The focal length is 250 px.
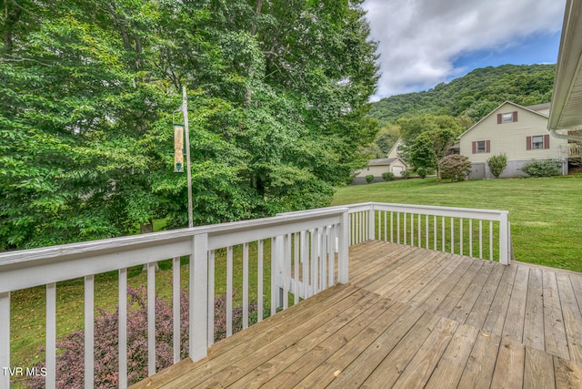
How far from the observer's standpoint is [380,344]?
1.83 m

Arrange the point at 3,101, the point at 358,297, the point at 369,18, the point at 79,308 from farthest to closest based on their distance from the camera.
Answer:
the point at 369,18 > the point at 79,308 > the point at 3,101 > the point at 358,297

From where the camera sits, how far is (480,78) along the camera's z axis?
37062 millimetres

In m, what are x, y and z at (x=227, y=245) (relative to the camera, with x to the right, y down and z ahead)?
(-0.46, 0.37, 1.78)

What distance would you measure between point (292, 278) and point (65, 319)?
4237 millimetres

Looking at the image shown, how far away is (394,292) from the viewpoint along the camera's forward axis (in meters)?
2.70

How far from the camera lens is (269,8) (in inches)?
258

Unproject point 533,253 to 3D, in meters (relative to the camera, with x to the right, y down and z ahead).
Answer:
(4.80, 1.17, 4.86)

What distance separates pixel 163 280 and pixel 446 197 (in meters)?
11.5

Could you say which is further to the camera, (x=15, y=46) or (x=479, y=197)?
(x=479, y=197)

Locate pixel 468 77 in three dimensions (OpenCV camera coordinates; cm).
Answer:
(2836, -1857, 3909)

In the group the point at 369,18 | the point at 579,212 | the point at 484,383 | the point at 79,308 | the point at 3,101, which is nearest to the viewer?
the point at 484,383

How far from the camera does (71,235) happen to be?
4.74 metres

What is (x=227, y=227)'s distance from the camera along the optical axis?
5.60 ft

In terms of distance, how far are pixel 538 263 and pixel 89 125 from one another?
8677mm

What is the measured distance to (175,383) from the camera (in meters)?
1.45

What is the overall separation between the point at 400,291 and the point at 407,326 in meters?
0.72

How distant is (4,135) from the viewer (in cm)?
359

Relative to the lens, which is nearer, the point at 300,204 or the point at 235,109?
the point at 235,109

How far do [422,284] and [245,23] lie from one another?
261 inches

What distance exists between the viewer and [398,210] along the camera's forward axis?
4.55 meters

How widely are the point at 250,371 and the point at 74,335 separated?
2.15 meters
